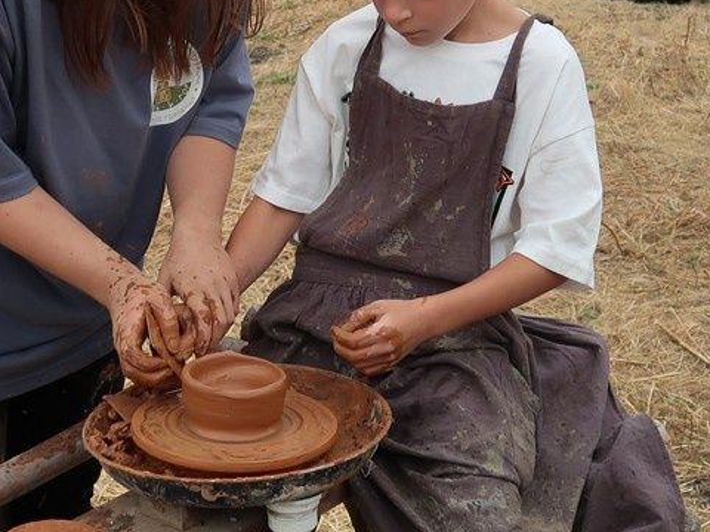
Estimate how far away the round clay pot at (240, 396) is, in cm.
189.7
